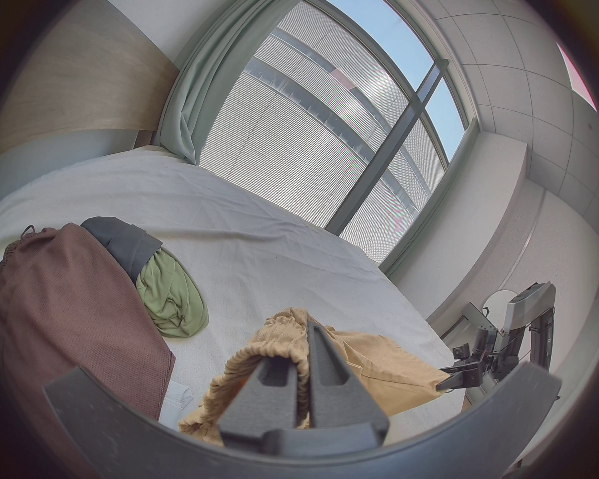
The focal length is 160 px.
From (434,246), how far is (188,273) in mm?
2258

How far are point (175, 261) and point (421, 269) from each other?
2219 mm

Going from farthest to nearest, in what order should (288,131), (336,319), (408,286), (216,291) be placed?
(408,286) → (288,131) → (336,319) → (216,291)

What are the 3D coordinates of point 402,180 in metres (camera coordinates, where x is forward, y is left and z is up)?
(1.449, -1.067, 0.620)

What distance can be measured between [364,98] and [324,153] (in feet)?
2.025

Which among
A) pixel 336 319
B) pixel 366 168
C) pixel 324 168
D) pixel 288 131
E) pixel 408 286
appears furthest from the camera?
pixel 408 286

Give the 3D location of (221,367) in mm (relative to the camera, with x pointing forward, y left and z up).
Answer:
(173, 107, -175)

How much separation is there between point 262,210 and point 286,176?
46.1 cm

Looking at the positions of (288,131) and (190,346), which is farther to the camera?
(288,131)

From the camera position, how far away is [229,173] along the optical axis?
1.015 meters

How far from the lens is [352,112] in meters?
1.059

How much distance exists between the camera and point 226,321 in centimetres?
24.1

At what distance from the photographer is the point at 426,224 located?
1689 mm

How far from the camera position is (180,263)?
0.247m

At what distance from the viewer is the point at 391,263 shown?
1833 mm

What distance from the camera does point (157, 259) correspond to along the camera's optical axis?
205mm

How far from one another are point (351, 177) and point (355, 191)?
5.19 inches

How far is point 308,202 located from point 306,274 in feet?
3.092

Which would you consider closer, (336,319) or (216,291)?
(216,291)

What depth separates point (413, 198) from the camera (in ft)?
5.329

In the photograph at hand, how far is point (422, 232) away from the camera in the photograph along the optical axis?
1718 millimetres

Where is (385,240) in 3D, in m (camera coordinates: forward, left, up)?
(1.799, -1.032, -0.005)

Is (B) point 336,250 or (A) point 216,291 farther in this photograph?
(B) point 336,250
